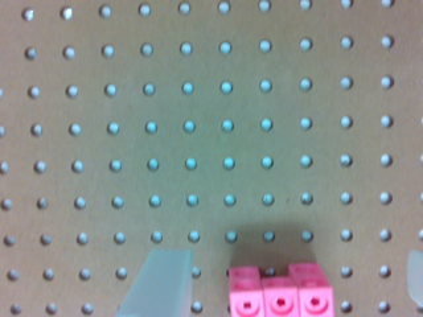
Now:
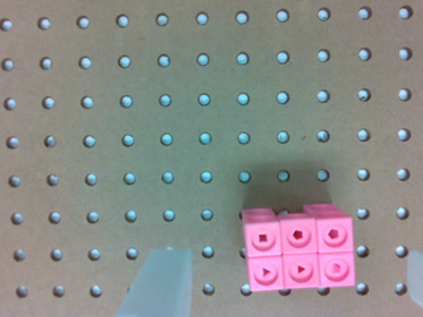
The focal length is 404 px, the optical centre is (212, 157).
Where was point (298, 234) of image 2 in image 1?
[281, 301]
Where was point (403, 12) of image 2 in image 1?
[385, 81]
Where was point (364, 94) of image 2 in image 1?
[346, 159]
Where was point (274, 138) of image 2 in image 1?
[259, 200]
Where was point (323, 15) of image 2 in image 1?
[305, 84]
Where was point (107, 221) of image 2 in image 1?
[102, 278]
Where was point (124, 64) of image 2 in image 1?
[116, 130]
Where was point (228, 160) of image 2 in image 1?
[215, 221]
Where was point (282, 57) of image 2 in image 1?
[265, 125]
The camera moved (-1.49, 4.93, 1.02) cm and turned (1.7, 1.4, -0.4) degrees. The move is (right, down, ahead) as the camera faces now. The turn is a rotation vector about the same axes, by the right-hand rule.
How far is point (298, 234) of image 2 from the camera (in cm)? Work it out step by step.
Match in image 1: (281, 301)
Lens distortion: small
Corrected for the turn = (281, 301) rotated by (-1.7, -1.4, 0.4) degrees = (271, 315)
Parallax in y = 315 - 234 = 81 px
Pixels from centre = 315 - 157 = 158 px
Depth = (focal length · move down - pixels from centre · move ahead) / parallax = (404 · 4.93 - 158 · 1.02) / 81 = (1991.72 - 161.16) / 81 = 1830.56 / 81 = 22.6 cm
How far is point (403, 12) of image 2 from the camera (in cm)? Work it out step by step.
Match in image 1: (385, 81)
Lens distortion: small
Corrected for the turn = (385, 81) rotated by (-1.7, -1.4, 0.4) degrees = (373, 95)
Parallax in y = 95 - 12 = 83 px
Pixels from centre = 95 - 157 = -62 px
Depth = (focal length · move down - pixels from centre · move ahead) / parallax = (404 · 4.93 - (-62) · 1.02) / 83 = (1991.72 - (-63.24)) / 83 = 2054.96 / 83 = 24.8 cm
